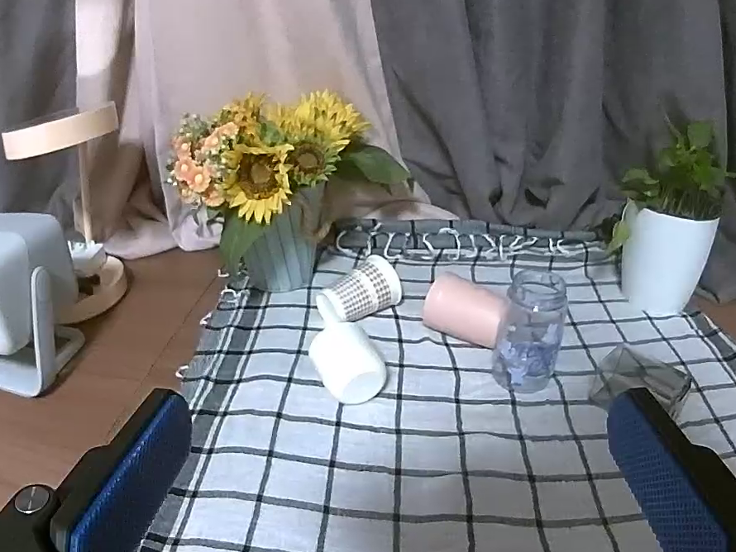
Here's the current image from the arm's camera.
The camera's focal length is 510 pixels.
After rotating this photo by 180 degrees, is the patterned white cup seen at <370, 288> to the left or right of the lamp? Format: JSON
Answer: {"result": "left"}
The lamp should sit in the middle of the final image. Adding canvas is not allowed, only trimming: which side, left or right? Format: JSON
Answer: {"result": "right"}
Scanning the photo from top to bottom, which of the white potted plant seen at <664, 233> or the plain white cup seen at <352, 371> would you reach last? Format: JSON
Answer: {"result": "the plain white cup"}
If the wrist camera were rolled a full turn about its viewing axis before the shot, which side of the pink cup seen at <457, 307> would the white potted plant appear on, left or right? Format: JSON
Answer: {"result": "right"}
